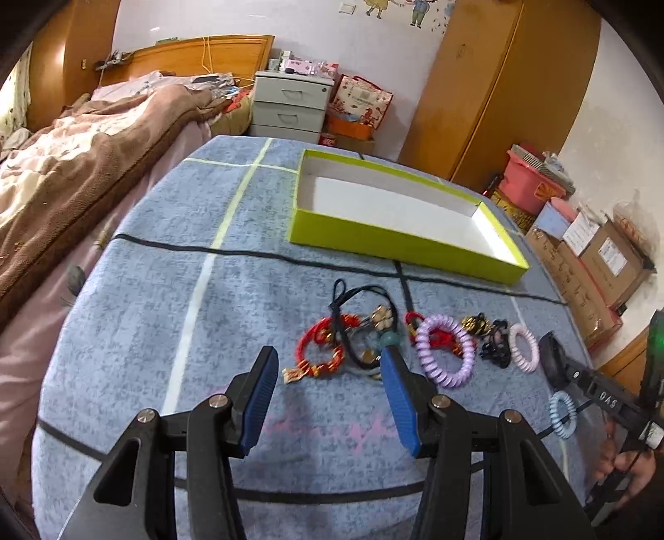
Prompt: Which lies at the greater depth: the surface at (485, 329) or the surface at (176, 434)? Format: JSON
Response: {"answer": "surface at (485, 329)"}

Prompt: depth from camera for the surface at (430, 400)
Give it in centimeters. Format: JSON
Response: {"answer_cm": 7.6}

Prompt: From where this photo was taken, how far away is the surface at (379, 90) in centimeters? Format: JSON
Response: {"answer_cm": 122.6}

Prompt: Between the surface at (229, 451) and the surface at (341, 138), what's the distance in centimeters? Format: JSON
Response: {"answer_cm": 166.5}

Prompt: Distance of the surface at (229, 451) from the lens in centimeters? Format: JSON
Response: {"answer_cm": 6.1}

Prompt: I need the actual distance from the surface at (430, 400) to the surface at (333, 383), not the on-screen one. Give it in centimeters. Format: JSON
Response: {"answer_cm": 7.4}

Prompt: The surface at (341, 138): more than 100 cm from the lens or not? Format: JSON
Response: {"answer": true}

